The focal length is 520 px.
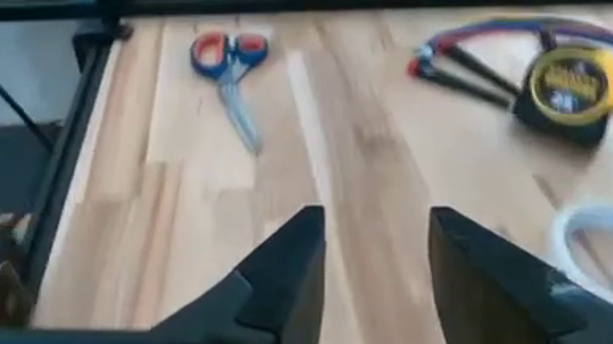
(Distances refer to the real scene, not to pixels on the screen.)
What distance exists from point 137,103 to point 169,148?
7.5 centimetres

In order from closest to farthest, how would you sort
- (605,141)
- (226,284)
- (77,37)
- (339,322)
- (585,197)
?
(226,284) → (339,322) → (585,197) → (605,141) → (77,37)

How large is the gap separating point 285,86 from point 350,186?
0.150m

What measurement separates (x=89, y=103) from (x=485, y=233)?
0.453m

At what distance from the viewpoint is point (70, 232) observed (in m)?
0.361

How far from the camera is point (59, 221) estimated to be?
369 millimetres

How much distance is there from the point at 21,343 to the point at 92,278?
324mm

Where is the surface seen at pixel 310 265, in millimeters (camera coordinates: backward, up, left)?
(-78, -14, -1)

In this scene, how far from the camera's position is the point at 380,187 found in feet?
1.317

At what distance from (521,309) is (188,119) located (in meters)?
0.420

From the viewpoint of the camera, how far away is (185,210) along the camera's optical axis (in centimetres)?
38.0

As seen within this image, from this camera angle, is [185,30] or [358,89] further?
[185,30]

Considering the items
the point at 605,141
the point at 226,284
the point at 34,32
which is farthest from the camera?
the point at 34,32

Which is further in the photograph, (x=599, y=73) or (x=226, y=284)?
(x=599, y=73)

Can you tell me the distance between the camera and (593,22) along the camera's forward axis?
2.061ft

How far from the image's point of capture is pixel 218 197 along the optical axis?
0.390m

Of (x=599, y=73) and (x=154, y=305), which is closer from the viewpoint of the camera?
(x=154, y=305)

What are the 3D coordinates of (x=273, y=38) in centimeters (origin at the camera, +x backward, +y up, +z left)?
(-57.5, 15.1, 3.6)

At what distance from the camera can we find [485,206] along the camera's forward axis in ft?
1.275

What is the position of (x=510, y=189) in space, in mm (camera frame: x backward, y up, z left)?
(-403, -13, -162)

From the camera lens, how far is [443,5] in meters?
0.648

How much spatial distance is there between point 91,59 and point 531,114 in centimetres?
43.2

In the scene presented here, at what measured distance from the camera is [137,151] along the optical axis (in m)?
0.427
